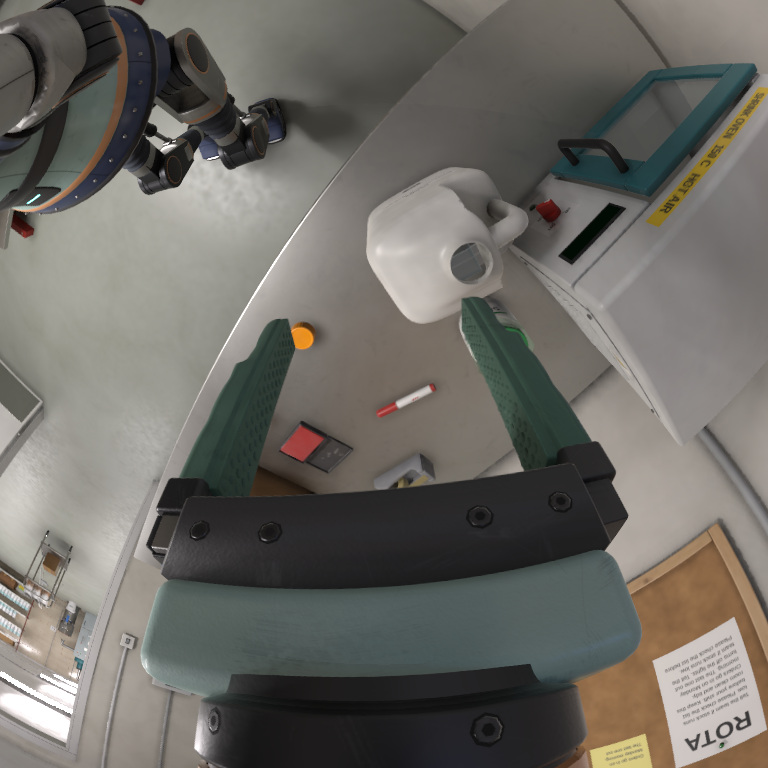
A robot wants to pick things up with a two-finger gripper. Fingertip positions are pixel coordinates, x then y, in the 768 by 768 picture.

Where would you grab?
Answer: [[389, 394], [420, 403]]

